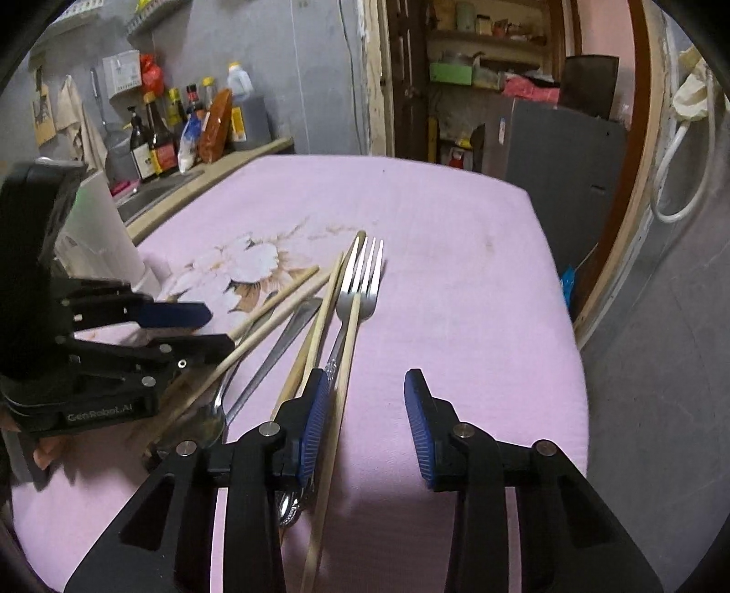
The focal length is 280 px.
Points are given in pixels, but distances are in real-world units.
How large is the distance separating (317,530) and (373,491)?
3.1cm

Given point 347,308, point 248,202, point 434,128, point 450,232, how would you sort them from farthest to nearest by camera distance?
point 434,128, point 248,202, point 450,232, point 347,308

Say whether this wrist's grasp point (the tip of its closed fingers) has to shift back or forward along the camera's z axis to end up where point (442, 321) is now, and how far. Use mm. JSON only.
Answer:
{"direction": "forward", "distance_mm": 37}

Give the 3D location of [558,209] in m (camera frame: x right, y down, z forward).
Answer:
(0.739, -0.360, 0.823)

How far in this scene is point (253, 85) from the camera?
53.5 centimetres

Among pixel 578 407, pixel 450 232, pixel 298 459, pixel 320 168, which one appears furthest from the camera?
pixel 320 168

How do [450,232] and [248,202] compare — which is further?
[248,202]

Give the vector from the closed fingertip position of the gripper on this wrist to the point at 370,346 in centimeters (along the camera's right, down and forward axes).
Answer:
(0.4, -1.3, 3.0)

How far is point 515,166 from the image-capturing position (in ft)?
2.567

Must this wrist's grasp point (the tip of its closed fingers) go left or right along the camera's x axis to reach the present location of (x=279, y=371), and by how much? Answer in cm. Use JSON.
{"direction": "left", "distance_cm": 4.8}

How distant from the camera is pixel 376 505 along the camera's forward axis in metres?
0.098

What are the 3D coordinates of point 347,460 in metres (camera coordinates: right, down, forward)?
(-0.006, 0.071, 0.114)

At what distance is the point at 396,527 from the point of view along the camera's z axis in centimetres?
9.0

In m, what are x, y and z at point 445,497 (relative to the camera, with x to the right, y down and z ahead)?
(0.036, 0.084, 0.097)

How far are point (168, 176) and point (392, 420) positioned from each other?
820 millimetres

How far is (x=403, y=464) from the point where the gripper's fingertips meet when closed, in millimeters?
43

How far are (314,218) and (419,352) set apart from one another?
0.588 feet

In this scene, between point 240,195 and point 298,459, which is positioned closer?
point 298,459

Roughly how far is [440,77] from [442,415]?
178.2 centimetres

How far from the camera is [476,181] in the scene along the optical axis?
0.327 meters

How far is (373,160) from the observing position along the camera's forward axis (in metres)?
0.375

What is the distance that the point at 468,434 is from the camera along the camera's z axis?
0.252 feet

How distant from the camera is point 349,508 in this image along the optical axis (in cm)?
9.8

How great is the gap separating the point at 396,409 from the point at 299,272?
0.132m

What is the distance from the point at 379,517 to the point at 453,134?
1.966m

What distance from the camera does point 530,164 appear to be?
75.5 cm

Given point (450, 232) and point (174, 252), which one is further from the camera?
point (174, 252)
